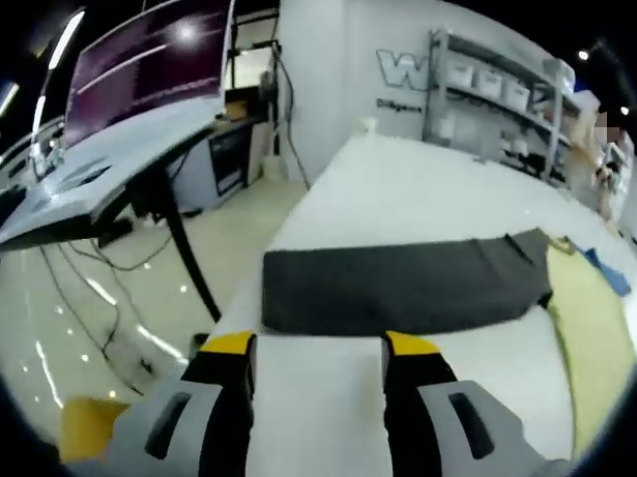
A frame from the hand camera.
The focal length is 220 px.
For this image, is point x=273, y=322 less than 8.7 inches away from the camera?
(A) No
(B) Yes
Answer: (B) Yes
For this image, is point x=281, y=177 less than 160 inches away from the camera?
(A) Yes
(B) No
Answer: (A) Yes
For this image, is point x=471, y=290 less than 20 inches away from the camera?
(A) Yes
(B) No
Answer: (A) Yes
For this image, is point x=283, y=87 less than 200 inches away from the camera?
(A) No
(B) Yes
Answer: (B) Yes
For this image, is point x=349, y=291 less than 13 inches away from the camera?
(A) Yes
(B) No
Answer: (A) Yes
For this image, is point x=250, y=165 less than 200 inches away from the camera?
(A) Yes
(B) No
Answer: (A) Yes
